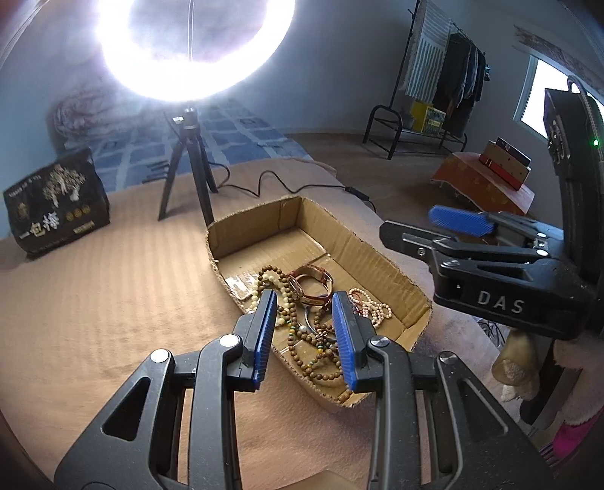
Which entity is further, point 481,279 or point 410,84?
point 410,84

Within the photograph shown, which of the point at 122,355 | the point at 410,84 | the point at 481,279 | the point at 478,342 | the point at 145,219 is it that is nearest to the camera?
the point at 481,279

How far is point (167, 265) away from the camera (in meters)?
0.296

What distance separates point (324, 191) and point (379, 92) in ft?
6.301

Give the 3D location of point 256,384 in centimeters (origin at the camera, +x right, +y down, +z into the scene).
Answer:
(-1.6, 4.9, 6.6)

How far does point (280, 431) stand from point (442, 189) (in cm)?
172.0

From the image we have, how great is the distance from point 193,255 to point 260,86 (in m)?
1.524

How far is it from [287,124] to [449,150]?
7.512 feet

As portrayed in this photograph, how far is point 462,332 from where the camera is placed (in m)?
0.285

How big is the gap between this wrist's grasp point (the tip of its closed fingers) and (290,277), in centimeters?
15.5

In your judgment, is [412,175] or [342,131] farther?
[342,131]

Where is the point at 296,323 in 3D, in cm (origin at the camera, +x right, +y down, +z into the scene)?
(-0.8, 9.8, 25.4)

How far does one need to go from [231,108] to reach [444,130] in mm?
2349

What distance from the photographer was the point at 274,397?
200 mm

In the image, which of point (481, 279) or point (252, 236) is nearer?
point (481, 279)

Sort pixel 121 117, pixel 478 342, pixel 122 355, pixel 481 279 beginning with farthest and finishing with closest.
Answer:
1. pixel 121 117
2. pixel 478 342
3. pixel 122 355
4. pixel 481 279

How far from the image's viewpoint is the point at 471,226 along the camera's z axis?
0.150 meters

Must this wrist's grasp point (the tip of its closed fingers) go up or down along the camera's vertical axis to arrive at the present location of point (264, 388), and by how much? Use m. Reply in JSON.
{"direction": "down", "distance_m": 0.123}

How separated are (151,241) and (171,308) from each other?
13.5cm

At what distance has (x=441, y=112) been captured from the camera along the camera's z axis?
167.1cm

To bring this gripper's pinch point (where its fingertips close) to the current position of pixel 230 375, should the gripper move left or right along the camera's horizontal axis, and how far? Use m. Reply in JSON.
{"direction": "left", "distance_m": 0.024}

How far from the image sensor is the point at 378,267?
296 mm

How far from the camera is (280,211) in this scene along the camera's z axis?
0.353 metres

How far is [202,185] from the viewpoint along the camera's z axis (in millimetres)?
325

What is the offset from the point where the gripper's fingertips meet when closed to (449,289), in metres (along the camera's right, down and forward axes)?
(0.060, -0.014, -0.051)

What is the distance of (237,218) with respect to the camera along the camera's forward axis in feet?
1.007

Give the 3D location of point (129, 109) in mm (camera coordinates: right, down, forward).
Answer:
(-742, -550, 668)
